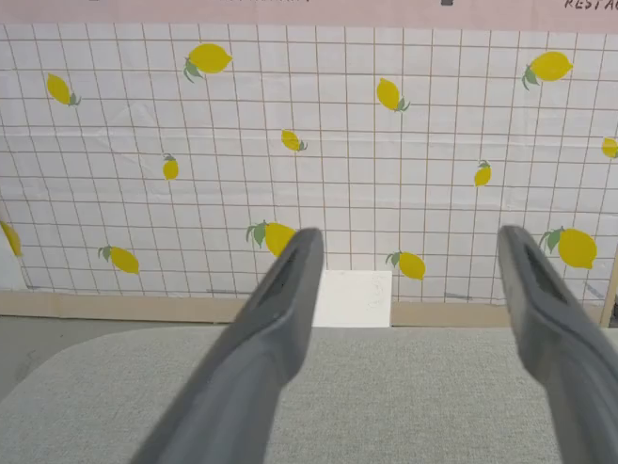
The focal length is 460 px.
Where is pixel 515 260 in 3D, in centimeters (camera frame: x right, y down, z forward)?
(4.3, 0.6, 9.1)

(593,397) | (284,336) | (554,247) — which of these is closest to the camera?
(593,397)

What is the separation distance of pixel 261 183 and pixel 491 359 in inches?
24.51

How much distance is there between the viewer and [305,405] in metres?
0.357

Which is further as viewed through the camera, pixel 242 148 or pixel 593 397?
pixel 242 148

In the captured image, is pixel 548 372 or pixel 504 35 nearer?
pixel 548 372

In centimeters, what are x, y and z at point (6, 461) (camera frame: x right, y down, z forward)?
(-21.1, 16.1, 36.0)

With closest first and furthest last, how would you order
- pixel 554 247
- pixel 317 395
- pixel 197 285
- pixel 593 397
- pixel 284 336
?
pixel 593 397
pixel 284 336
pixel 317 395
pixel 554 247
pixel 197 285

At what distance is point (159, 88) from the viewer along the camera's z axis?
2.834ft

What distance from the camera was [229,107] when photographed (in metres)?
0.857

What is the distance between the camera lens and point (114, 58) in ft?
2.800

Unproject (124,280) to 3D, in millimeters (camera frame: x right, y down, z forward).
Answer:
(-393, 103, 1076)

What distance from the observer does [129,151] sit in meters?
0.930

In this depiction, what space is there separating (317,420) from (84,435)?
17.1 centimetres

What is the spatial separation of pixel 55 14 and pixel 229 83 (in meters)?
0.313

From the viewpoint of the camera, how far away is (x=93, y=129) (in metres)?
0.923

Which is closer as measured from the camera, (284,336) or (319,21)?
(284,336)

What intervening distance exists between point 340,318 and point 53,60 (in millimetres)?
687

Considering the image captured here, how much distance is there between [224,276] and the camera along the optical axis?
3.370 ft

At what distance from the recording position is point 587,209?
814 mm

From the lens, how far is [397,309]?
0.991m

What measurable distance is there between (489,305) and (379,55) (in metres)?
0.566

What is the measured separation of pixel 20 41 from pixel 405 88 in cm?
68.5
